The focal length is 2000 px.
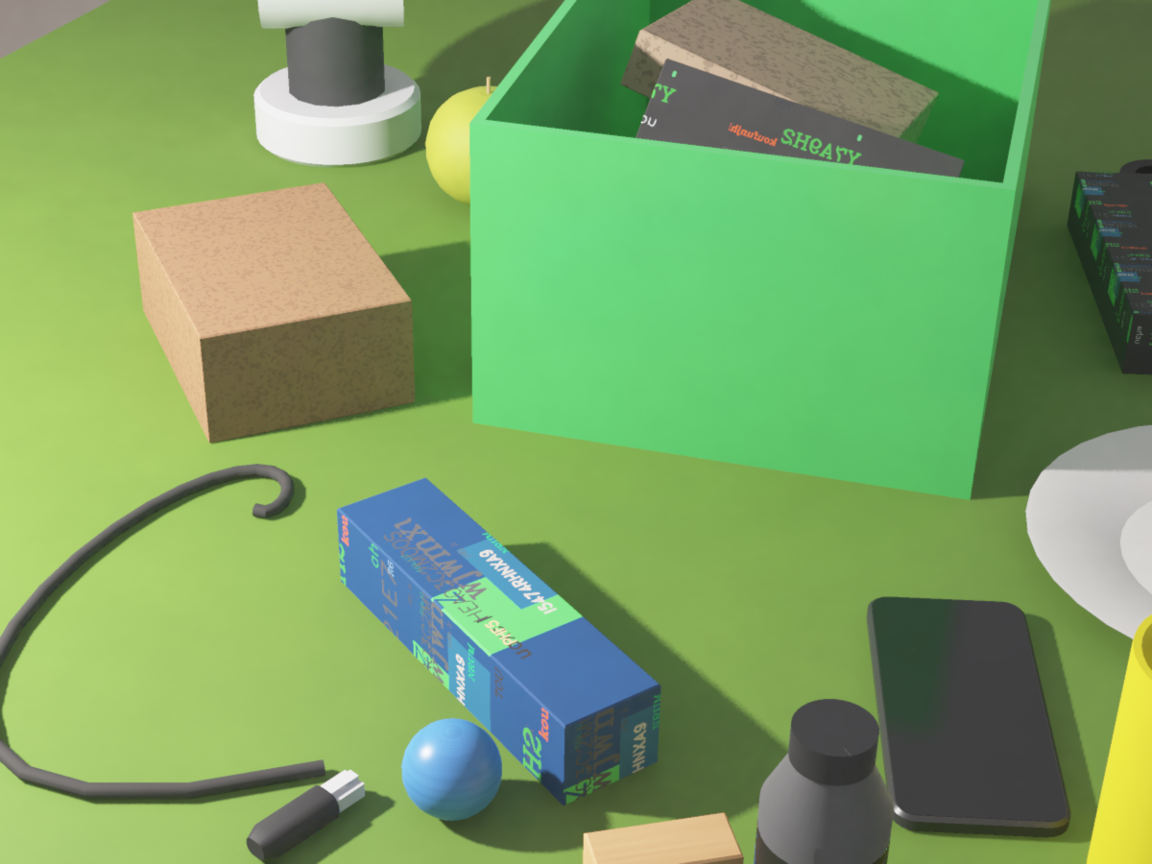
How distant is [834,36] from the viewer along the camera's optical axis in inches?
50.55

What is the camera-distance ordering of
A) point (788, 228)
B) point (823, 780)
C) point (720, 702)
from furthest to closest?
point (788, 228)
point (720, 702)
point (823, 780)

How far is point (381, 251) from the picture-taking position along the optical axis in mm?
1219

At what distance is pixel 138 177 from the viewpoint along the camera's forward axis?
130.2 centimetres

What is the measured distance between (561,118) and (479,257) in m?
0.151

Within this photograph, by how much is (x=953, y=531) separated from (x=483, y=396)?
0.825ft

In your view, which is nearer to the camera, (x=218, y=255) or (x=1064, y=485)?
(x=1064, y=485)

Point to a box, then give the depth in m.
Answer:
(274,311), 1.021 m

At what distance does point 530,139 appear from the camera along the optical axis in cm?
95.8

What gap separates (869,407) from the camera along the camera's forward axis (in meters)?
0.986

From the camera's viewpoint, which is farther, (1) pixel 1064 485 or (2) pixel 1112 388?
(2) pixel 1112 388

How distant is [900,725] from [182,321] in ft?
1.413

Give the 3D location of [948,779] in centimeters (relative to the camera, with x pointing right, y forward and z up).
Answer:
(15.1, 81.1, -14.1)

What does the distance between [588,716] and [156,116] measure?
74.5 centimetres

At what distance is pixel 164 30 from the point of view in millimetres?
1526

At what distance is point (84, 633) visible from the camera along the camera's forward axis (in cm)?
89.5

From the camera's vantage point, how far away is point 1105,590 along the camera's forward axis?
91.6cm

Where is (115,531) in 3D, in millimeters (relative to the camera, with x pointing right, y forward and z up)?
(-220, 954, -47)
